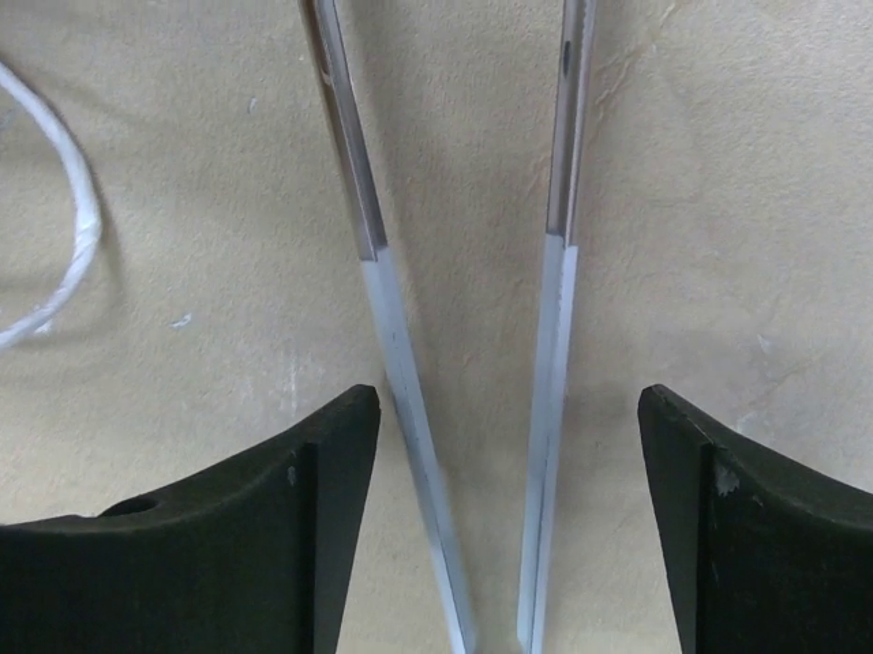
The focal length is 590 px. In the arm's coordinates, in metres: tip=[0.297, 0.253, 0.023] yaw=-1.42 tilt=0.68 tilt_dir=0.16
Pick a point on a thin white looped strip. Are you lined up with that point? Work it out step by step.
Thin white looped strip: at (52, 307)
Going straight down, the gripper lands at: (510, 385)
Offset right in the picture ≈ -0.110 m
Offset up in the picture ≈ 0.024 m
Picture right, in the arm's axes = (cos(yaw), sin(yaw)) = (cos(-1.42), sin(-1.42)) = (0.150, -0.989)
Picture up, in the arm's axes = (-sin(yaw), cos(yaw)) = (0.989, 0.150)
Move = offset right × picture right + offset up × picture up = -0.110 × (0.150, -0.989) + 0.024 × (0.989, 0.150) = (0.007, 0.112) m
Goal = tip + move = (0.297, 0.253) + (0.007, 0.112) = (0.304, 0.365) m
Length of the move = √(0.007² + 0.112²) = 0.112 m
Lined up (within 0.02 m)? 0.112 ≥ 0.02, so no
